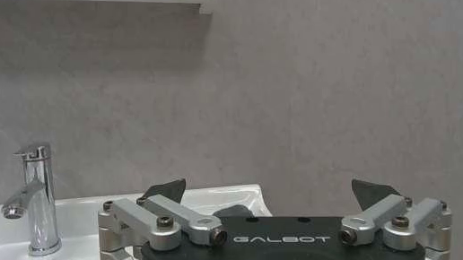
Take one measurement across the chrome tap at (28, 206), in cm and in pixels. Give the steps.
True span ≈ 18.6 cm
Opposite edges: (22, 148), (34, 255)
Span in pixels = √((34 - 22)² + (255 - 148)²) = 108 px
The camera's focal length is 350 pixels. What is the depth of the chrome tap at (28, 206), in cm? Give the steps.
Depth = focal length · true span / span in pixels = 350 · 18.6 / 108 = 60.3 cm
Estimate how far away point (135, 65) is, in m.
0.684
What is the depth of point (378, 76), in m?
0.797
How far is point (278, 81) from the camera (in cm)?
74.9
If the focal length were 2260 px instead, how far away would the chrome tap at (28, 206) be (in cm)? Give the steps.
Depth = focal length · true span / span in pixels = 2260 · 18.6 / 108 = 389.2 cm
